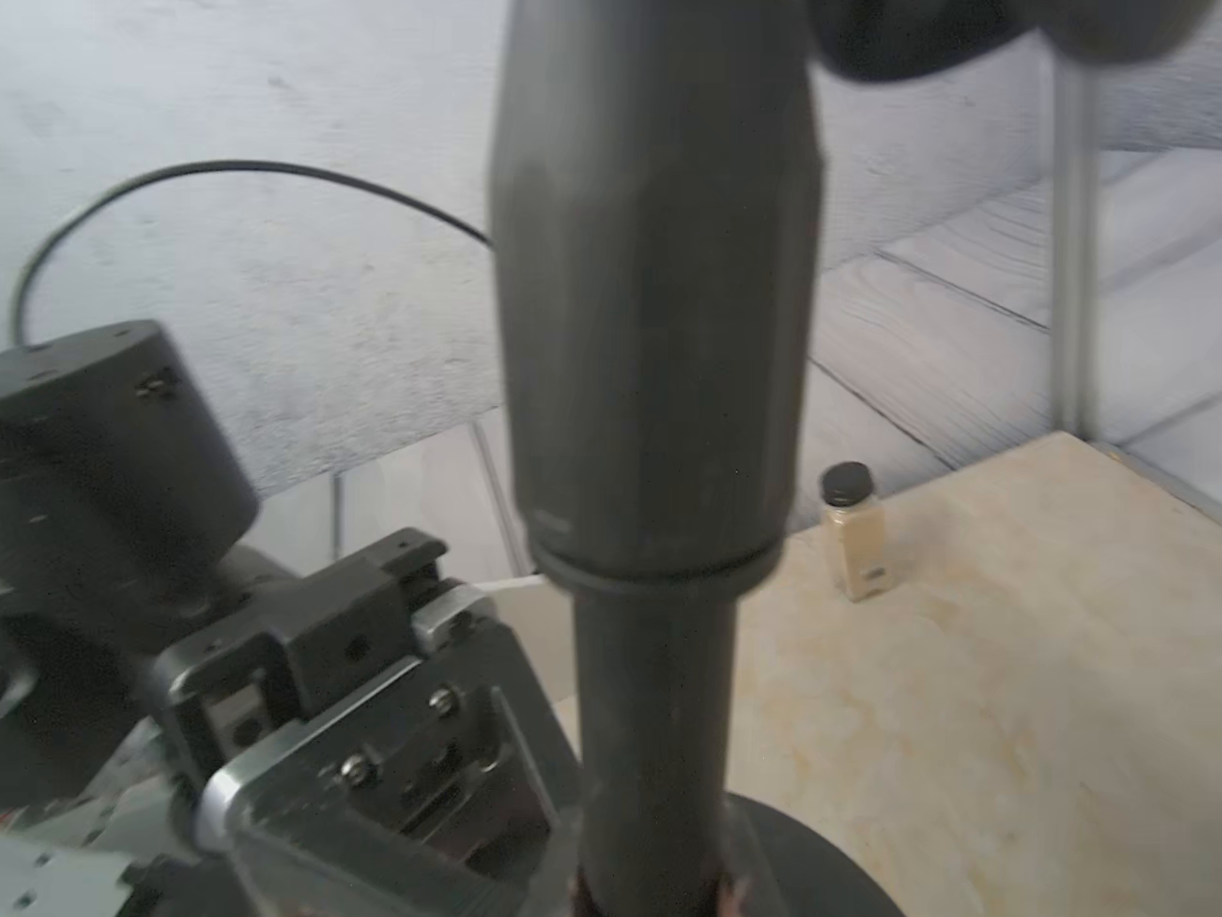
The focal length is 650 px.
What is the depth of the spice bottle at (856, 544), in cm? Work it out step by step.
Physical span ≈ 11.3 cm
Edge pixels: (846, 462), (864, 598)
Span in pixels = √((864 - 846)² + (598 - 462)²) = 137 px
Depth = focal length · physical span / span in pixels = 650 · 11.3 / 137 = 53.6 cm
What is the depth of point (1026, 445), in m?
0.660
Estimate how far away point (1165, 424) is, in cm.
56.6
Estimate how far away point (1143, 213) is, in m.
0.525
